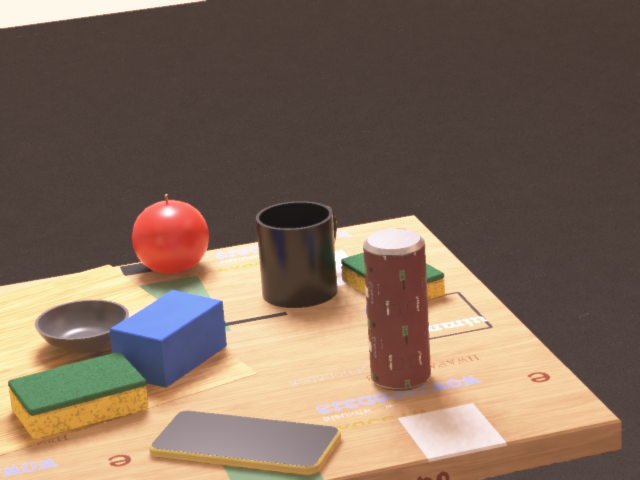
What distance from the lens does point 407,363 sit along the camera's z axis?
153.0cm

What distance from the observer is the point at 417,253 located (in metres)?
1.499

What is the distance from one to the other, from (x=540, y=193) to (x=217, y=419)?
2870 mm

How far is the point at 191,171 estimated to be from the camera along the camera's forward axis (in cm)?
459.4

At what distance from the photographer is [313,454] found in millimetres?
1433

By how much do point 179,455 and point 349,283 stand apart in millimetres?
364

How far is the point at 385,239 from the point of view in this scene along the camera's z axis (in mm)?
1514

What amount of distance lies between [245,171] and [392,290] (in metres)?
3.083

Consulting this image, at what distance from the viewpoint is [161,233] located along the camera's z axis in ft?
5.829

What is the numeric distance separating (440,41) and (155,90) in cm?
93.0

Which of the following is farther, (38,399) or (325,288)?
(325,288)

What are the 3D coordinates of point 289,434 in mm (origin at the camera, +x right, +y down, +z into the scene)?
(-25, 161, 1466)

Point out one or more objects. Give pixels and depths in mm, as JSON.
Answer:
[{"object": "mug", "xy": [297, 254], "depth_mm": 1698}, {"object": "can", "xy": [397, 309], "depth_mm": 1510}]

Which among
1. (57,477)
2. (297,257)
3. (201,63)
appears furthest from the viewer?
(201,63)

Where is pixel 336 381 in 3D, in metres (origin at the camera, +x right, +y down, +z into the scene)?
(0.015, 0.125, 1.569)

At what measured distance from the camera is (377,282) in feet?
4.942

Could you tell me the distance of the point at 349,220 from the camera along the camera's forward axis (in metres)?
4.205

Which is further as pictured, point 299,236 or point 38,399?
point 299,236
